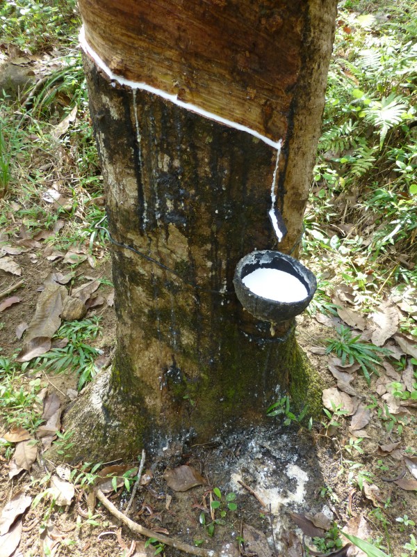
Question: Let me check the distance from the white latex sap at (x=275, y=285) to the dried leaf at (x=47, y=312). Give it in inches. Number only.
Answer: 30.3

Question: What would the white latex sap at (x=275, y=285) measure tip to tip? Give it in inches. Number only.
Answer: 3.7

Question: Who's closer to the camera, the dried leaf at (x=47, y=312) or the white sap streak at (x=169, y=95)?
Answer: white sap streak

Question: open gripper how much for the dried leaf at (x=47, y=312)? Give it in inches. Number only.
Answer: 2.6

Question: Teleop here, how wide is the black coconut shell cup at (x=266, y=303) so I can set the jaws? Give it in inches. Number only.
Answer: 4.4

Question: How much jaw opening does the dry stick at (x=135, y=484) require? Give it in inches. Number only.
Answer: 0.3

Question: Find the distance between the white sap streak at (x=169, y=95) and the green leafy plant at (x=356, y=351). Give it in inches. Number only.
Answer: 31.5

